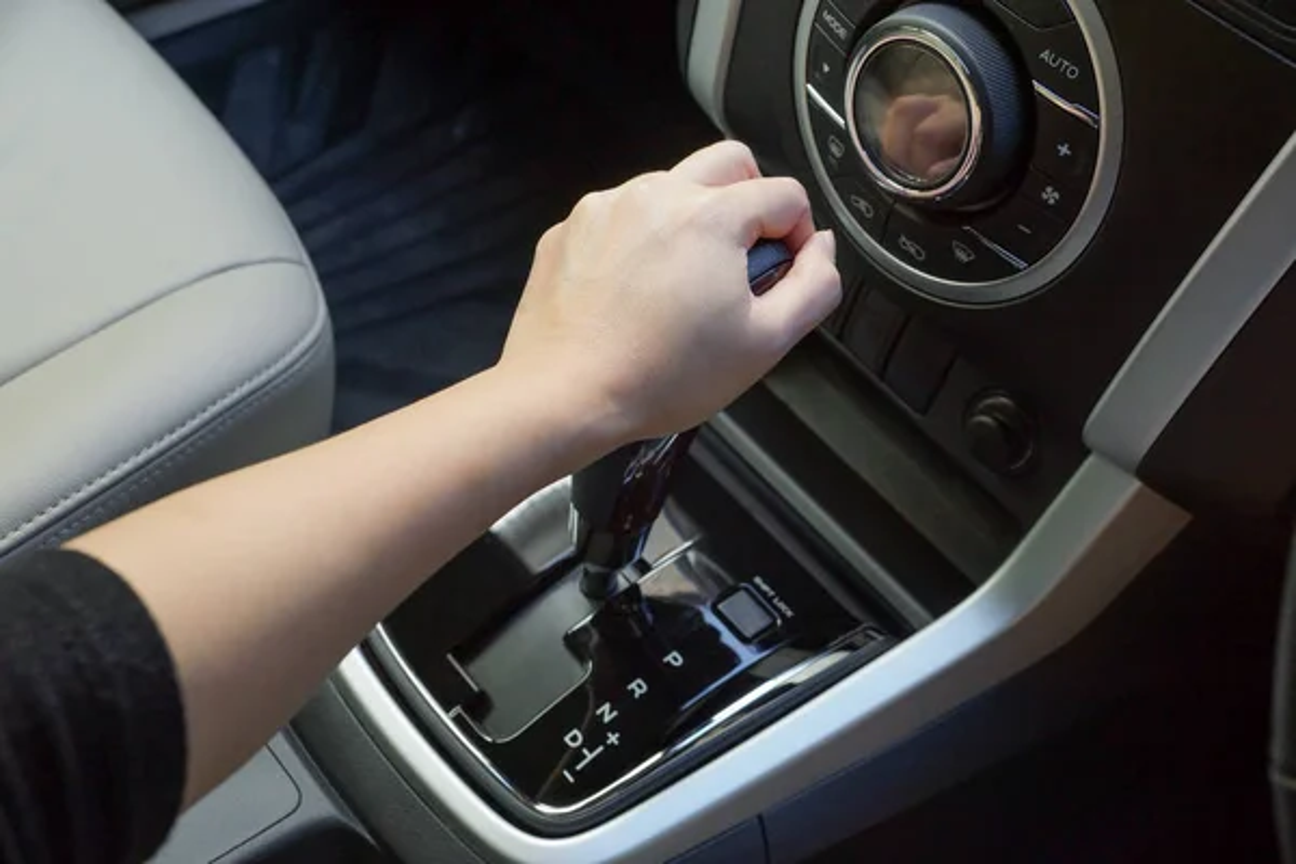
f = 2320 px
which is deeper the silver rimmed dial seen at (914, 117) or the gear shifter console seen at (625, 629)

gear shifter console

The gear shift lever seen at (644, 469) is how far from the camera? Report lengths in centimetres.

82.6

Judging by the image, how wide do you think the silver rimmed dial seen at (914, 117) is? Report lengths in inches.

2.2

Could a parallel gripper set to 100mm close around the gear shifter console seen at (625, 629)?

Nope

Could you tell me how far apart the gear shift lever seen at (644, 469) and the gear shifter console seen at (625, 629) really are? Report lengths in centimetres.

8.3

